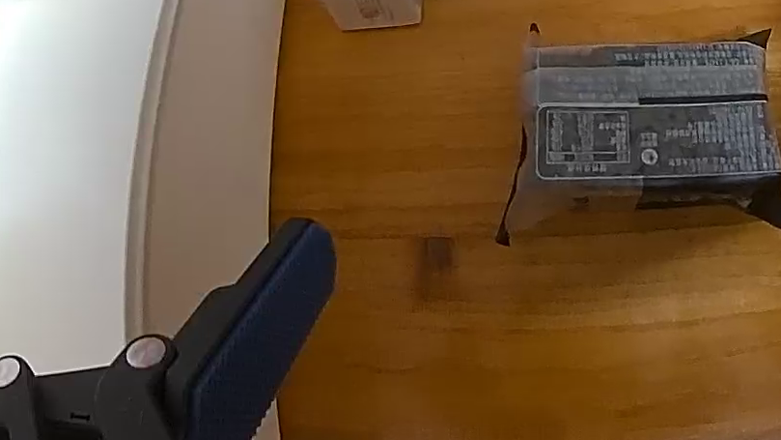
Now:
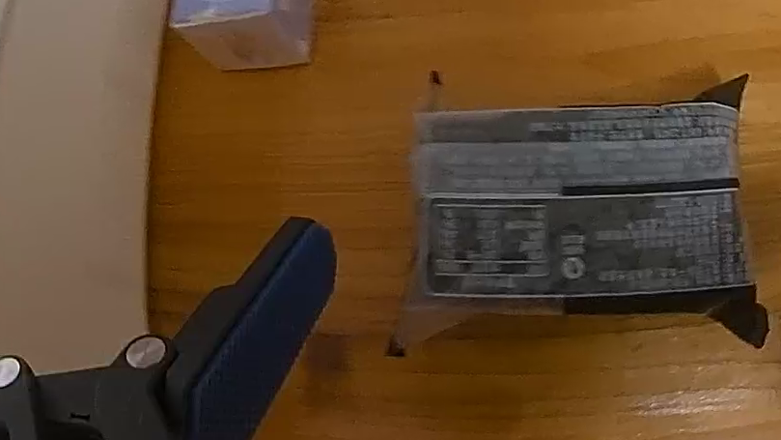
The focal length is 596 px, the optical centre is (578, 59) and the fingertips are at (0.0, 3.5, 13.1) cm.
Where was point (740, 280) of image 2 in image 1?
[772, 168]
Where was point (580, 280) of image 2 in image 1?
[655, 165]
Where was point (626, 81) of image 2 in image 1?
[675, 36]
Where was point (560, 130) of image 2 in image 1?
[636, 58]
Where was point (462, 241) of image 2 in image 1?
[567, 138]
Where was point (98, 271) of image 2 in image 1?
[240, 194]
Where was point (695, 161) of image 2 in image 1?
[735, 81]
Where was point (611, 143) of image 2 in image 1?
[674, 67]
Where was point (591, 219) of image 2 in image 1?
[661, 122]
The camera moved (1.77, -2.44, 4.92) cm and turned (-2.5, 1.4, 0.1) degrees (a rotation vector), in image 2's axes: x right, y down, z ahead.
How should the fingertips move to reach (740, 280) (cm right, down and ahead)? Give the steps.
Match in image 1: (772, 168)
Lens distortion: large, but it mostly cancels out here
Corrected for the turn = (772, 168) rotated by (2.5, -1.4, -0.1) degrees = (755, 140)
Shift in y = 140 - 280 = -140 px
Pixels from centre = 140 - 59 = 81 px
Depth = (focal length * move down - pixels from centre * move ahead) / shift = (596 * (-2.44) - 81 * 4.92) / (-140) = (-1454.24 - 398.52) / (-140) = -1852.76 / (-140) = 13.2 cm
Right of the camera ~ 3.9 cm
Down from the camera ~ 5.3 cm
Offset = (right, down, depth) - fingertips = (3.9, 5.3, 13.2) - (0.0, 3.5, 13.1) = (3.9, 1.8, 0.1) cm
Between the fingers? maybe
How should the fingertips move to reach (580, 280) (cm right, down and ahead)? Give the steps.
Match in image 1: (655, 165)
Lens distortion: small
Corrected for the turn = (655, 165) rotated by (2.5, -1.4, -0.1) degrees = (640, 138)
Shift in y = 138 - 280 = -142 px
Pixels from centre = 138 - 59 = 79 px
Depth = (focal length * move down - pixels from centre * move ahead) / shift = (596 * (-2.44) - 79 * 4.92) / (-142) = (-1454.24 - 388.68) / (-142) = -1842.92 / (-142) = 13.0 cm
Right of the camera ~ 0.1 cm
Down from the camera ~ 5.1 cm
Offset = (right, down, depth) - fingertips = (0.1, 5.1, 13.0) - (0.0, 3.5, 13.1) = (0.1, 1.6, -0.1) cm
Between the fingers? maybe
